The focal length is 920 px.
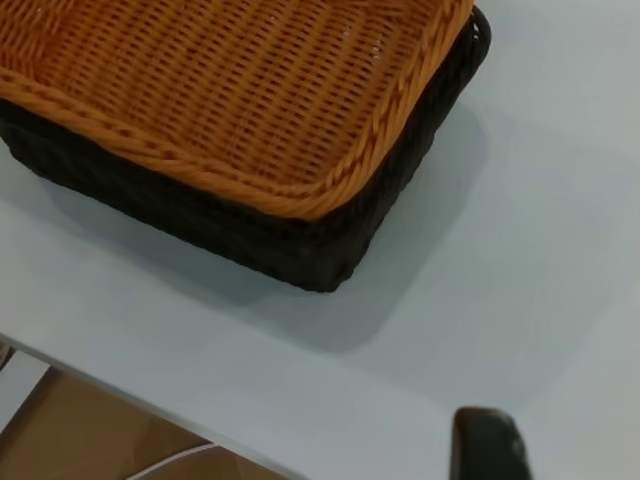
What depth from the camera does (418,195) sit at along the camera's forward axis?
55.4 centimetres

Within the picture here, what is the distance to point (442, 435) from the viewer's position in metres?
0.480

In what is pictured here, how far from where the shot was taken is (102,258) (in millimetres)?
552

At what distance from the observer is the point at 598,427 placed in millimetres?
476

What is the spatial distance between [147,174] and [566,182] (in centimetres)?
24.8

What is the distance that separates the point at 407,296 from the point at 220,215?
0.409 ft

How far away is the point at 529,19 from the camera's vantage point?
24.34 inches

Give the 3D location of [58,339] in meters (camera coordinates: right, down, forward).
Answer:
(-0.147, 0.056, 0.527)

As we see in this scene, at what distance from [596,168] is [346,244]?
185mm

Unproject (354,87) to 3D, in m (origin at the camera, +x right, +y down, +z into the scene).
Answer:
(0.020, -0.088, 0.534)

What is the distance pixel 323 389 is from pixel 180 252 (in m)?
0.123

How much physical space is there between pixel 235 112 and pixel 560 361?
0.756ft

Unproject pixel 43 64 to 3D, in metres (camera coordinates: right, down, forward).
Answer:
(-0.172, -0.110, 0.579)

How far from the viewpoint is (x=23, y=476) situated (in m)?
1.365

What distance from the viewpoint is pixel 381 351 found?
19.91 inches

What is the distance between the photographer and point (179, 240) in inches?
21.80

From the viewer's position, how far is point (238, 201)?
1.418ft

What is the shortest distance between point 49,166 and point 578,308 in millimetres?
314
